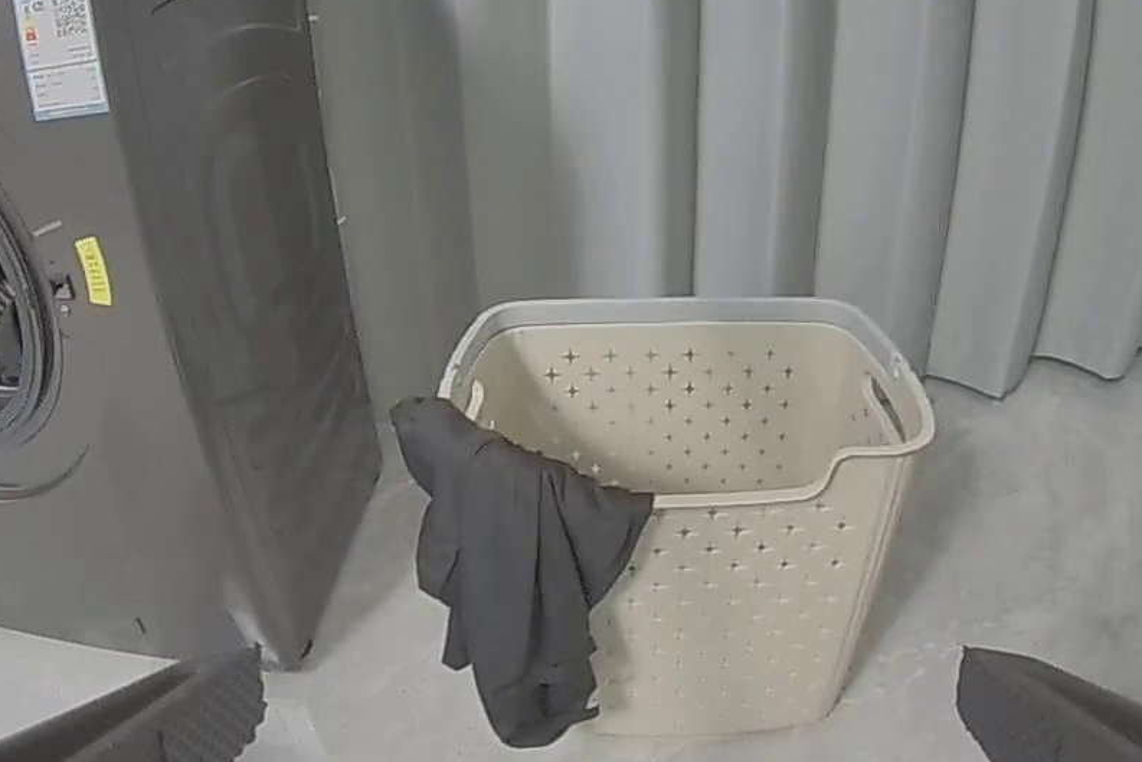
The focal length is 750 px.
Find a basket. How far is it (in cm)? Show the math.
Position in the image: (779, 424)
Endpoints: (686, 299), (691, 734)
Span in pixels = √((691 − 686)² + (734 − 299)²) = 435 px
True span ≈ 42.0 cm
Distance = focal length × true span / span in pixels = 750 × 42.0 / 435 = 72.4 cm
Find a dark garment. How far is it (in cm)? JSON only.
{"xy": [529, 539], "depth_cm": 49.3}
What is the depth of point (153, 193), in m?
0.51
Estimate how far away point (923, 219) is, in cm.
102.5
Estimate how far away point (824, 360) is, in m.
0.73
